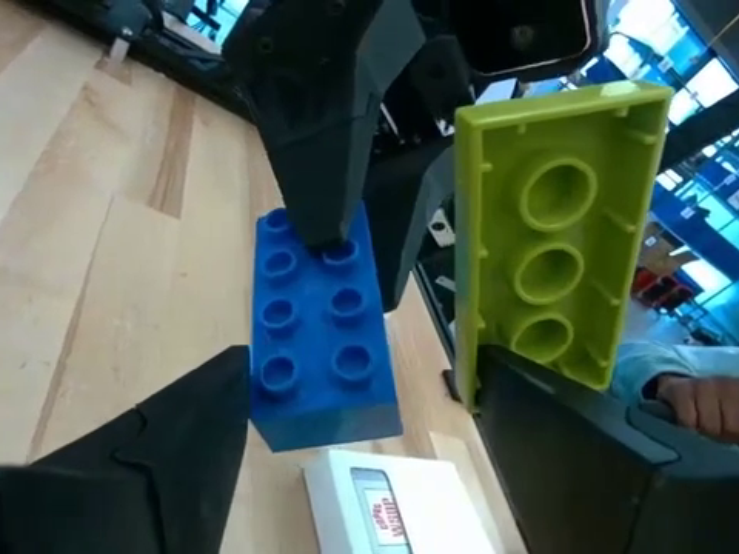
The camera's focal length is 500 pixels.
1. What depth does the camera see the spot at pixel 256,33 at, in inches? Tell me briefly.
Looking through the camera, the spot at pixel 256,33 is about 6 inches away.
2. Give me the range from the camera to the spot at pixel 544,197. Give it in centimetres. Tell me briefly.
In camera coordinates, the spot at pixel 544,197 has a depth of 10 centimetres.
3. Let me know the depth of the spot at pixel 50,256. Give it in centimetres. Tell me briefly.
The spot at pixel 50,256 lies at roughly 23 centimetres from the camera.
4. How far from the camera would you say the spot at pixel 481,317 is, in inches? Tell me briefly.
The distance between the lens and the spot at pixel 481,317 is 4 inches.
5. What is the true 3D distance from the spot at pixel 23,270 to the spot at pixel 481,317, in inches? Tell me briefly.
distance from the spot at pixel 23,270 to the spot at pixel 481,317 is roughly 8 inches
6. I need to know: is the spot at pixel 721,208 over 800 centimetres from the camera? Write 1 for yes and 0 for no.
0
